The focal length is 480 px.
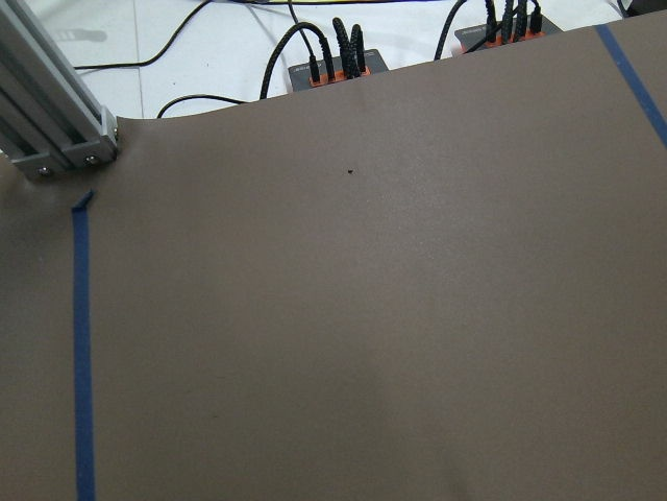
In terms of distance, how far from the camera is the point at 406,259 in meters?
0.30

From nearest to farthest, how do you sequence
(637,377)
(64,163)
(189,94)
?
(637,377) → (64,163) → (189,94)

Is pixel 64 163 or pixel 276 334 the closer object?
pixel 276 334

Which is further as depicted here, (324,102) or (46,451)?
(324,102)

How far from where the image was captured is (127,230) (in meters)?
0.32

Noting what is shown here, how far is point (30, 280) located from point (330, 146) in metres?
0.22

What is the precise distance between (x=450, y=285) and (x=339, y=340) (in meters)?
0.08

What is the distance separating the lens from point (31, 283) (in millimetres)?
311

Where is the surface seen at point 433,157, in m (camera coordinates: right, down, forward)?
(0.068, -0.063, 0.333)

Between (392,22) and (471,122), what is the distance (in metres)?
0.24

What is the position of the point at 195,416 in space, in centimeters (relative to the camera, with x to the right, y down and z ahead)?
(-7.8, 9.5, 27.1)

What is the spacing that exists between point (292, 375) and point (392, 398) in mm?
58

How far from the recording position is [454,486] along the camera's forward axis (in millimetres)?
249

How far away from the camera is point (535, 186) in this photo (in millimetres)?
319

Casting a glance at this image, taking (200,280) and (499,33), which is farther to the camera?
(499,33)

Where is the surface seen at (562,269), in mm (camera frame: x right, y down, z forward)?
(139, 13, 294)

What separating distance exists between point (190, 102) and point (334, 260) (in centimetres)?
29.0

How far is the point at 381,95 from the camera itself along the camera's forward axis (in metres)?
0.36

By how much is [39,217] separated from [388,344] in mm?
251

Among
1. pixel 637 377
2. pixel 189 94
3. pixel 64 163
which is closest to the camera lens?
pixel 637 377

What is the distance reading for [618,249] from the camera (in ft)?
0.97

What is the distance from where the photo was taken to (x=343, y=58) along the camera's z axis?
45.1 cm

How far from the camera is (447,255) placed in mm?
302
